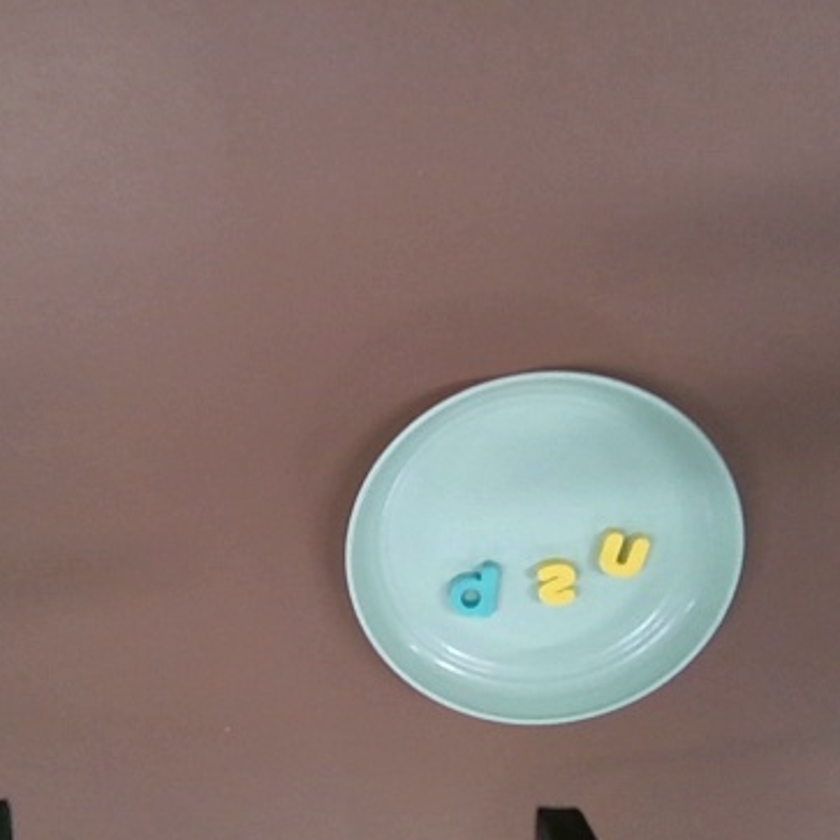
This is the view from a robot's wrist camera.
I'm curious how wide the green plate is.
A. 0.363 metres
B. 0.106 metres
C. 0.196 metres
D. 0.674 metres
C
